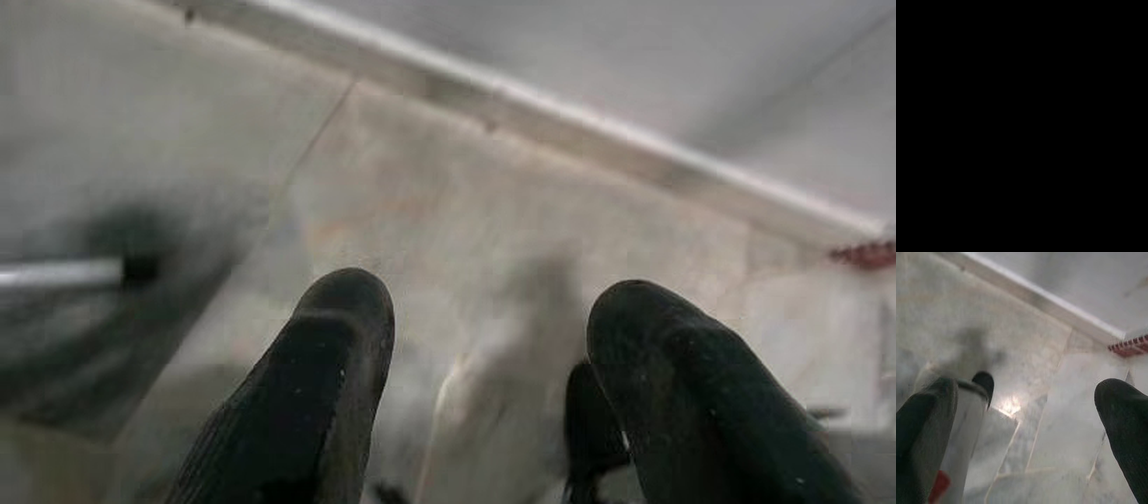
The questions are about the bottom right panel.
the marble floor at (1014, 352) z-depth: 62.6 cm
point (1040, 476) depth (from camera): 63.9 cm
point (1011, 286) distance to camera: 57.6 cm
depth to point (938, 413): 7.3 cm
viewer distance to point (917, 431): 5.9 cm
lens-to-point (1065, 447) distance: 65.0 cm
point (1015, 335) depth value: 62.5 cm
